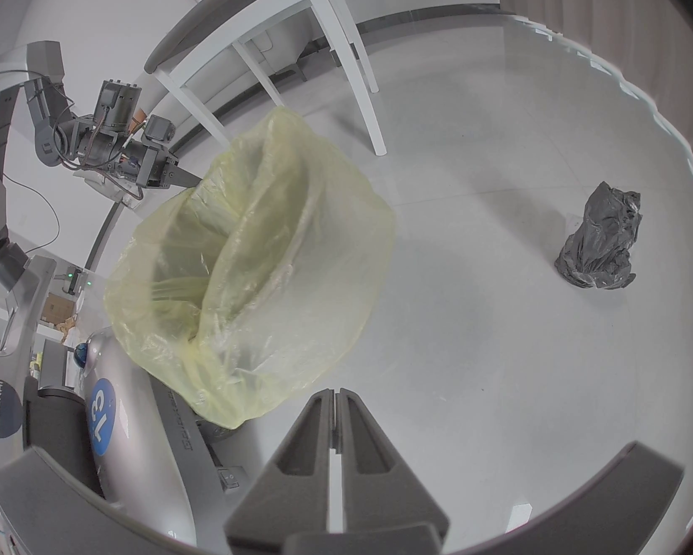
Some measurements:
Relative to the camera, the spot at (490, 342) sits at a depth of 261 mm.
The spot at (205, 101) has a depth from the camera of 905 mm.
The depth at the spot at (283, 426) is 313 mm.
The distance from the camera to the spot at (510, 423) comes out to 210 mm.
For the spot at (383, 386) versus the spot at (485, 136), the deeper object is the spot at (485, 136).
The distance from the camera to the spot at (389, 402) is 279 mm.
